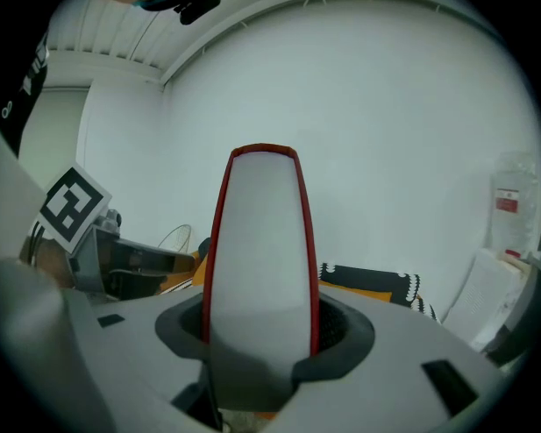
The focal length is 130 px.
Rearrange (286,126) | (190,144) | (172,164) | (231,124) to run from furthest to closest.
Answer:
(172,164), (190,144), (231,124), (286,126)

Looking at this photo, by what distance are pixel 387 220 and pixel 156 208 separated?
2.14 meters

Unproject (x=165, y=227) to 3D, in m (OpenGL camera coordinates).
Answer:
(-1.365, -0.142, -1.440)

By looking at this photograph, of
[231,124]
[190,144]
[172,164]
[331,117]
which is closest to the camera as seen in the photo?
[331,117]

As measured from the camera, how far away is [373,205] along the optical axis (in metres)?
0.54

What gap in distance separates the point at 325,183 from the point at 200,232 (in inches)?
44.07

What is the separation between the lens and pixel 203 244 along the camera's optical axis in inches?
41.87

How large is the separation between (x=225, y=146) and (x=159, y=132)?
1.25 m

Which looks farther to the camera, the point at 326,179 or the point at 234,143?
the point at 234,143

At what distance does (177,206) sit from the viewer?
1267mm

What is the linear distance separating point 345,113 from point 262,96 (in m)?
0.52

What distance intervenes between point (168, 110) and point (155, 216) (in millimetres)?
1389

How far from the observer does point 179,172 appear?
1.17 metres

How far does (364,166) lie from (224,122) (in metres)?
0.95

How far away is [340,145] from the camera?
0.56m

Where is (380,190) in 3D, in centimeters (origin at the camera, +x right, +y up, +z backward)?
(51.3, 12.0, -50.9)

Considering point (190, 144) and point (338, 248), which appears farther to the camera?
point (190, 144)

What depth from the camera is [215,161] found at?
0.93m

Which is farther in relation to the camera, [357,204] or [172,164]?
[172,164]

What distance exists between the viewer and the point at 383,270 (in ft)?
1.78

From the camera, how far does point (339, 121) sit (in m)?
0.53

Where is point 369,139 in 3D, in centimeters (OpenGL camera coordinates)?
(46.8, 36.0, -49.0)

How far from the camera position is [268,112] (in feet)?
2.24
